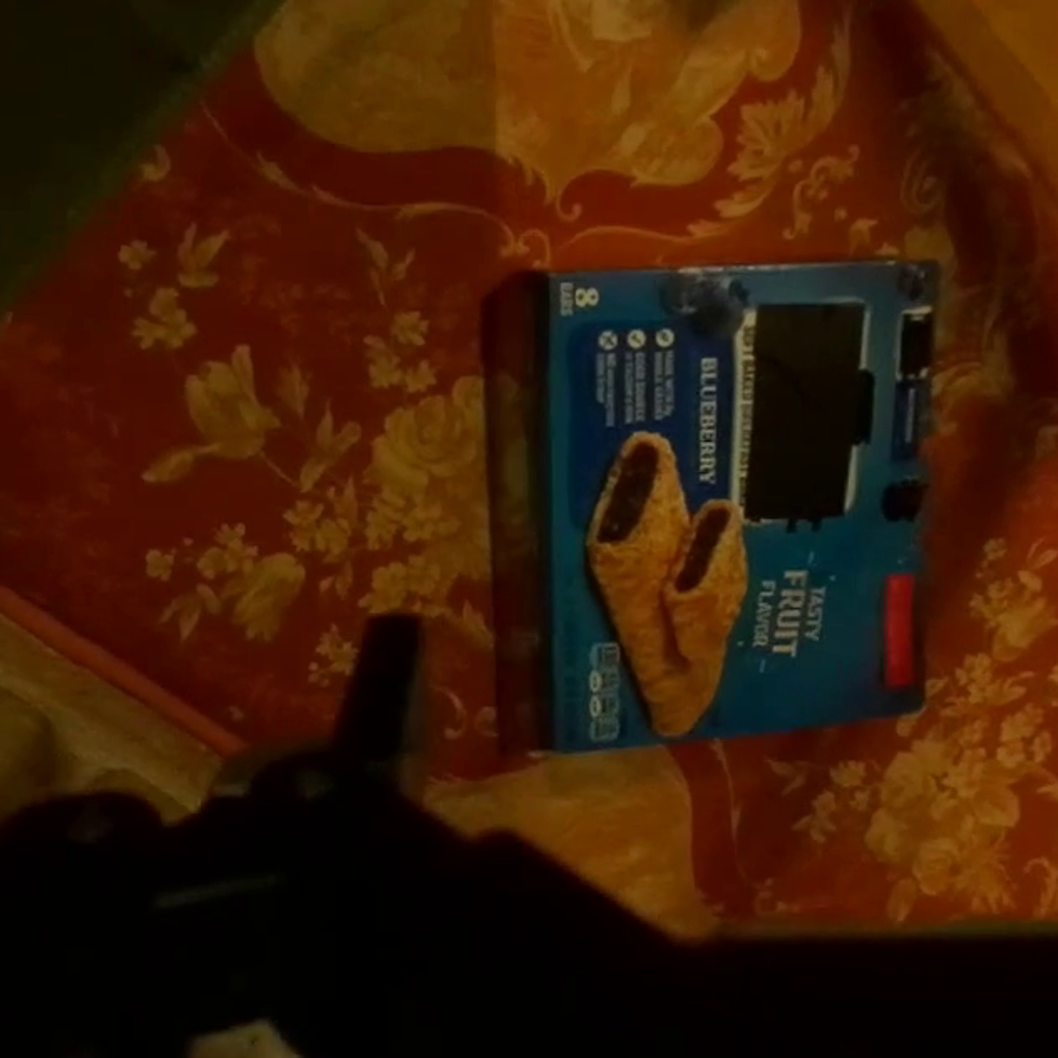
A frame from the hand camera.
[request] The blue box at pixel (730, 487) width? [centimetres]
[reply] around 16.6 cm
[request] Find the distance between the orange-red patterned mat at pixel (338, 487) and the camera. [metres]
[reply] around 0.520 m
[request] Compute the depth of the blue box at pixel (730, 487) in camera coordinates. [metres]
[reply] around 0.523 m
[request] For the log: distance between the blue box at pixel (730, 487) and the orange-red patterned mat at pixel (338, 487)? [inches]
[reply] around 6.5 in
